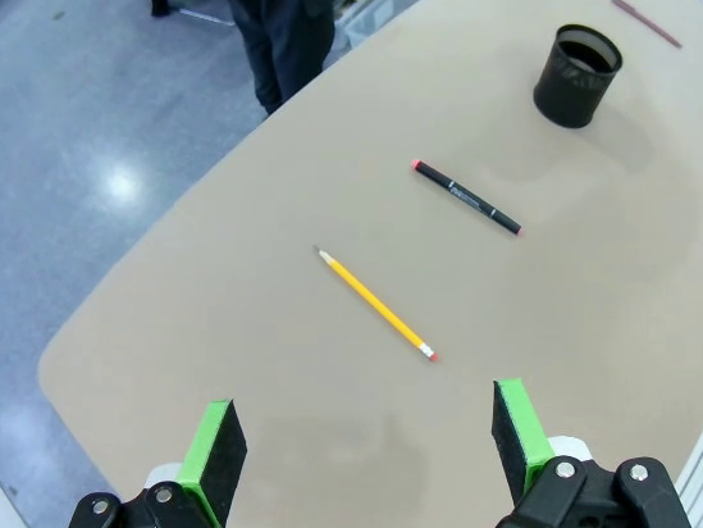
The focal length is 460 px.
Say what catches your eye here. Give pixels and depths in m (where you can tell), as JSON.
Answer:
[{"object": "orange-yellow pencil-like pen", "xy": [375, 304], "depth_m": 0.434}, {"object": "reddish-brown pen", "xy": [648, 21], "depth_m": 0.584}, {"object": "black mesh pen holder", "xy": [578, 74]}]

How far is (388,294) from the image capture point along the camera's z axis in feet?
1.454

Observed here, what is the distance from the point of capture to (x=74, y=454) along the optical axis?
128.7 centimetres

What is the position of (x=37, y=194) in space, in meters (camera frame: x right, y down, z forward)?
(-1.329, -0.300, 1.643)

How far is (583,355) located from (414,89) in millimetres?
358

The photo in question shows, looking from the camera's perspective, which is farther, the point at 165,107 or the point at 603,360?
the point at 165,107

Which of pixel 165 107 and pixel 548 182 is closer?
pixel 548 182

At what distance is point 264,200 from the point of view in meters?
0.486

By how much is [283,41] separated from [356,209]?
0.848m

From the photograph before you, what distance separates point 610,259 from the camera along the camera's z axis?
44.4 centimetres

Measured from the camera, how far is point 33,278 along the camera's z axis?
59.52 inches

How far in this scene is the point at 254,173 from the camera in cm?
49.9

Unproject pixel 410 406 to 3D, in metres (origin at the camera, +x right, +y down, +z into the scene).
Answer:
(0.053, 0.129, 0.404)

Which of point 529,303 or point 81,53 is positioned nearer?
point 529,303

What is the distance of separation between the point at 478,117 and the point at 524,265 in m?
0.188

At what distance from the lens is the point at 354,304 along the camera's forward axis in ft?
1.447

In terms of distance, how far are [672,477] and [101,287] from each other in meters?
0.638

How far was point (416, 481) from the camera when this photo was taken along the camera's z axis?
14.93 inches
